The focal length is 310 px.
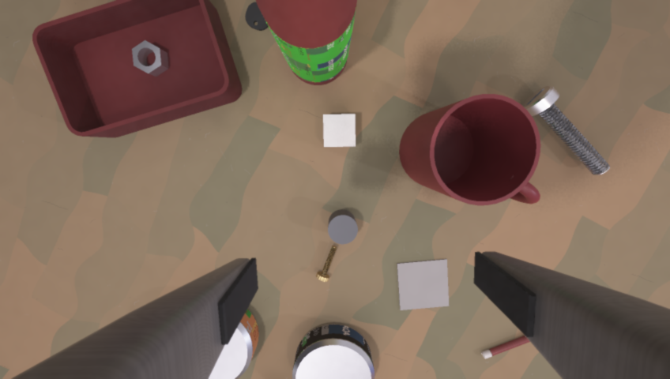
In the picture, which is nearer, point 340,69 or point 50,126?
point 340,69

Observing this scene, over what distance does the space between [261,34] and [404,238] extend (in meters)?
0.252

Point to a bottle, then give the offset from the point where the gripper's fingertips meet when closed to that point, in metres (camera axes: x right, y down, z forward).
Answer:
[312,35], offset (-0.025, -0.120, 0.047)

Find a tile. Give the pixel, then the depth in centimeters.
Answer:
(423, 284), 33.3 centimeters

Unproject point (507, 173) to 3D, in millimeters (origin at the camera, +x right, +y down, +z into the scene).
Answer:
(137, -13, 243)

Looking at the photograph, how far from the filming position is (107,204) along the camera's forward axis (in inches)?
12.60

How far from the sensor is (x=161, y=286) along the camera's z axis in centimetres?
33.2

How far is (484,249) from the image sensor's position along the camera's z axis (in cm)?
33.0

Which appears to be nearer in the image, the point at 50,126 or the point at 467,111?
the point at 467,111

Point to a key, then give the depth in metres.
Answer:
[254,17], 0.294 metres

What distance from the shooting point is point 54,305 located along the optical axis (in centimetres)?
33.4

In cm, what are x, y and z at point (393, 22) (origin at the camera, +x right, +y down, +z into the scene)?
(5.7, -16.3, 29.8)

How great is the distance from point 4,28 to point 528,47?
0.512 meters

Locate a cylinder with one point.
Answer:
(342,227)

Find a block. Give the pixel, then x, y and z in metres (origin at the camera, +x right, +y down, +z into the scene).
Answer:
(339,130), at (0.004, -0.054, 0.283)

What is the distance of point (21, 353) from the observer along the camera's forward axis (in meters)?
0.342

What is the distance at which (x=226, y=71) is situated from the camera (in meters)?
0.265

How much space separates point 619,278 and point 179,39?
1.720 feet

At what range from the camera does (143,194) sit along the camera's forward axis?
1.046 feet

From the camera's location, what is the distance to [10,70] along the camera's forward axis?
0.301 metres

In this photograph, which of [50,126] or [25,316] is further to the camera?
[25,316]

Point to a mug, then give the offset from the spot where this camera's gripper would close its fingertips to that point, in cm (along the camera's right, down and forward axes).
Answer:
(475, 151), offset (12.9, -7.2, 18.3)

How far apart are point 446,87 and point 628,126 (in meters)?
0.194
